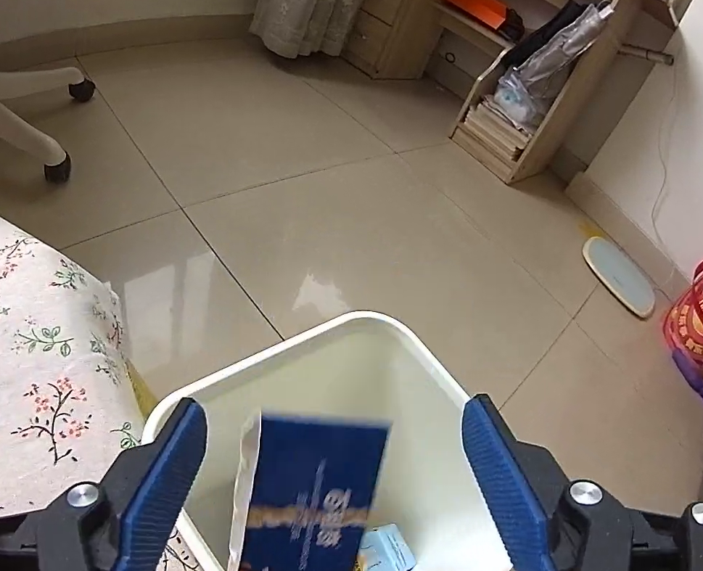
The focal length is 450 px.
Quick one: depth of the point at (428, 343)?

72.9 cm.

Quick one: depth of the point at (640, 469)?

69.9 cm.

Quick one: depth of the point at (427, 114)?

137.2 cm.

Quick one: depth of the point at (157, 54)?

108.9 cm.

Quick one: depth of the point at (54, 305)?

26.2 cm.

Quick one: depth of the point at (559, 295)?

95.7 cm.

